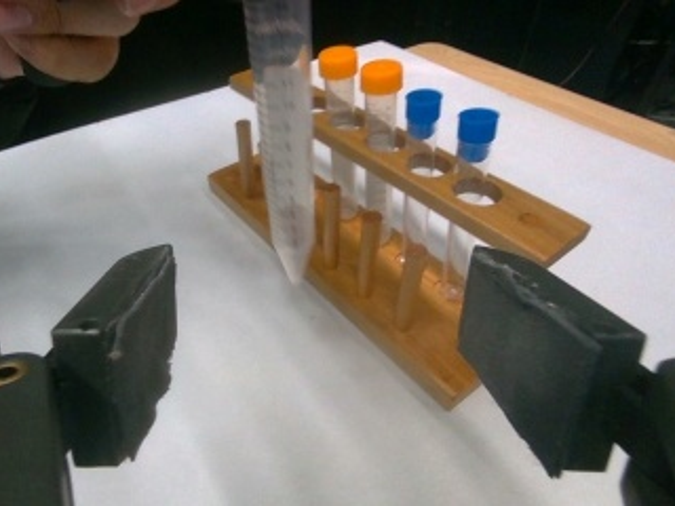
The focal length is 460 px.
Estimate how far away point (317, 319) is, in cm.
27.3
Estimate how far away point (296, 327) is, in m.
0.27
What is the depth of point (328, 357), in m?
0.25
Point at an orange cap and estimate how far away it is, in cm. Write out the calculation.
Location: (380, 72)
Opposite edges: (361, 76), (401, 76)
Size in pixels = 401 - 361 = 40 px
True size ~ 1.9 cm
Depth = focal length * true size / size in pixels = 460 * 1.9 / 40 = 21.9 cm
